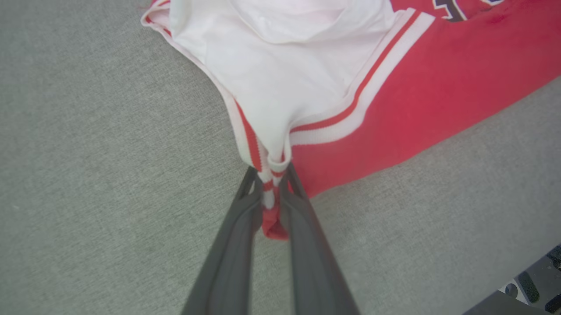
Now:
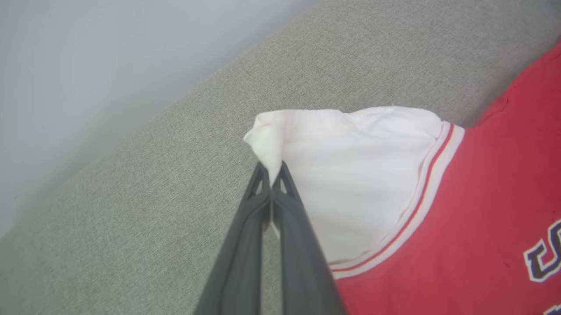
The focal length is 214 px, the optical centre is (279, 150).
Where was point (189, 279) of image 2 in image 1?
[95, 18]
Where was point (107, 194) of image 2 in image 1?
out of view
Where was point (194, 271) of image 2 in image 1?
[100, 11]
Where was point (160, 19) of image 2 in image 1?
out of view
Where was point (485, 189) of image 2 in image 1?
out of view
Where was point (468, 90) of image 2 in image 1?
out of view
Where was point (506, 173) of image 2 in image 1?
out of view
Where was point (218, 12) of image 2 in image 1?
out of view
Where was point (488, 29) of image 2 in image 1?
out of view
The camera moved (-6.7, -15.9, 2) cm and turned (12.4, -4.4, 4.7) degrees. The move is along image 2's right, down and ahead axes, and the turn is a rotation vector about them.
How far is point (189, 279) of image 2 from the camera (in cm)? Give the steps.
In image 1: (95, 18)
Lens distortion: too large to triangulate
Depth ≈ 16.8 cm
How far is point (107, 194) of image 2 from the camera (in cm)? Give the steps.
In image 1: out of view, so can't triangulate
Depth ≈ 21.1 cm
